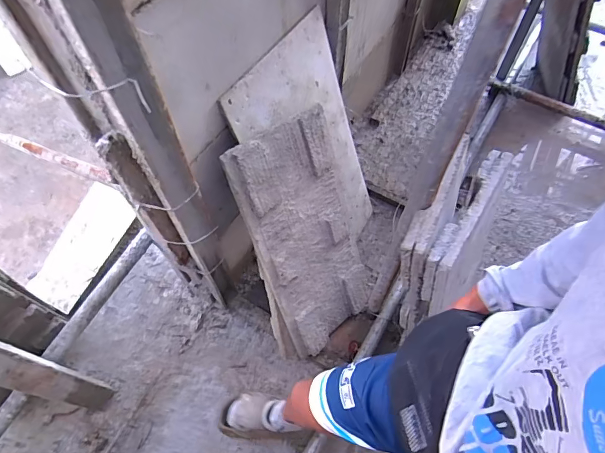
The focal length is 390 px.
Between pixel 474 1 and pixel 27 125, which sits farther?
pixel 474 1

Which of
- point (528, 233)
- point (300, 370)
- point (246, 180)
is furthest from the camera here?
point (528, 233)

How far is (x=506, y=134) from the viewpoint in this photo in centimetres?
183.5

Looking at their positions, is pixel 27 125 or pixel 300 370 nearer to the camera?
pixel 300 370

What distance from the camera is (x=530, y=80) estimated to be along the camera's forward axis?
2.005 m

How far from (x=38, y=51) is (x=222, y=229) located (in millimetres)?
638

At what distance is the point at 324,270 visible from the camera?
1260mm

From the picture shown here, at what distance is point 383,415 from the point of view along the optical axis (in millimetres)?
613

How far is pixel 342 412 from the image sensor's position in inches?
25.97

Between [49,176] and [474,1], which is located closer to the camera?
[49,176]

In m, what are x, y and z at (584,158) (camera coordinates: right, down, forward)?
(1.277, -0.308, 1.774)

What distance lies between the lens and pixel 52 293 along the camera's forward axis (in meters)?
1.428

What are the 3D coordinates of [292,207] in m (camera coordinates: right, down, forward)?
(-0.027, -0.055, 1.112)

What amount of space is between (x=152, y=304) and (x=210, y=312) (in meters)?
0.225

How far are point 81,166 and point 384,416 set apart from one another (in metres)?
1.237

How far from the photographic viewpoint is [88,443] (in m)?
1.197

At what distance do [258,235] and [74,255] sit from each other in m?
0.884

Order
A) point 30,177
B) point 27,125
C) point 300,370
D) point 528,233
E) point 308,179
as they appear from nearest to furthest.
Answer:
point 308,179 → point 300,370 → point 528,233 → point 30,177 → point 27,125

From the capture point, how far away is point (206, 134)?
2.952ft

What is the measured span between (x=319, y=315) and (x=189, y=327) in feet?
1.612

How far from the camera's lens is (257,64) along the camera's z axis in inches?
36.98

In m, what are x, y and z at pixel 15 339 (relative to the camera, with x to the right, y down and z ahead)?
(-0.893, 0.353, 1.219)

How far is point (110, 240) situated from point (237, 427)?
844 mm
